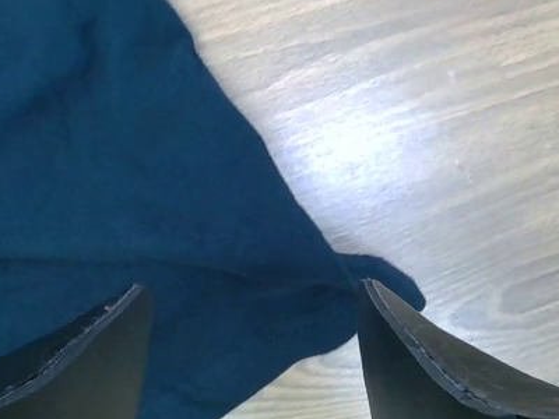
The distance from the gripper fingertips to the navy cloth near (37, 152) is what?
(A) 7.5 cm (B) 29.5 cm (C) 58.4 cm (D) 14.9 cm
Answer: D
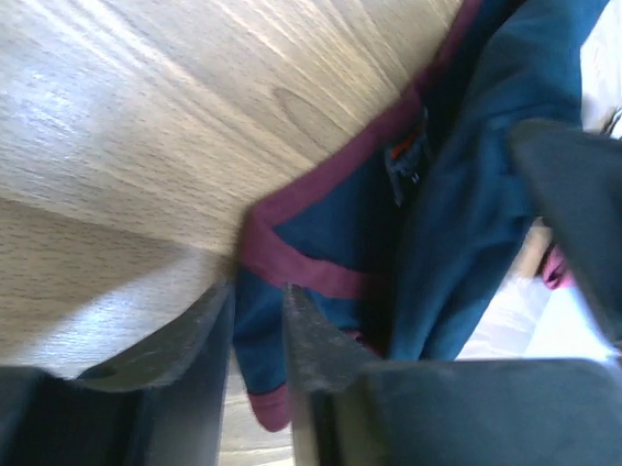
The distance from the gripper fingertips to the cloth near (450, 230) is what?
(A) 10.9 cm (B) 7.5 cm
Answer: A
